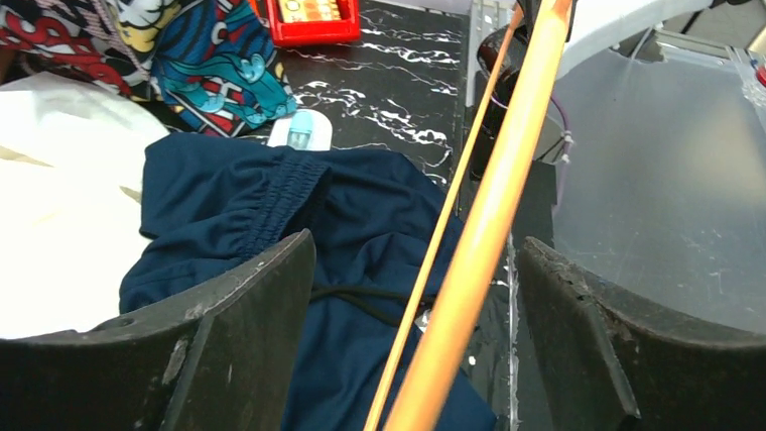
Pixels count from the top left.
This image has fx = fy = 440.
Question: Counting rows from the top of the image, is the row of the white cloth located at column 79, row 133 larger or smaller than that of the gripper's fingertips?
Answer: smaller

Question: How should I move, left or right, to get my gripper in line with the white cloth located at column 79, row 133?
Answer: left

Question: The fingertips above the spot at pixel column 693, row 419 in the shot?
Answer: yes

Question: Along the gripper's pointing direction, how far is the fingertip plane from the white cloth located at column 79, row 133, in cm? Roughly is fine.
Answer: 23 centimeters

